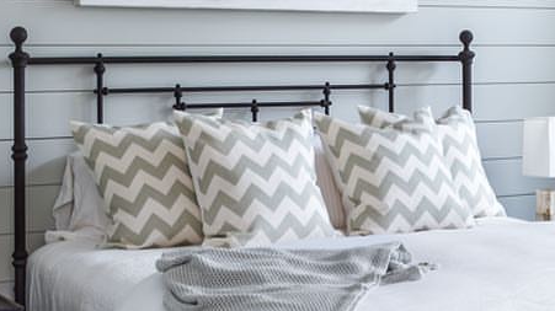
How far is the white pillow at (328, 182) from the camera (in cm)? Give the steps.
Edges: (315, 139), (344, 234)
Physical size ~ 34.0 cm
Apparent size = sqrt((344 - 315)**2 + (234 - 139)**2) = 99 px
Focal length ~ 1310 px
Distance from the camera = focal length * physical size / apparent size = 1310 * 34.0 / 99 = 449.9 cm
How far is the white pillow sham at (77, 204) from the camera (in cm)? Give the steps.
Edges: (76, 151), (76, 239)
Physical size ~ 28.6 cm
Apparent size = 239 - 151 = 88 px
Distance from the camera = focal length * physical size / apparent size = 1310 * 28.6 / 88 = 425.8 cm
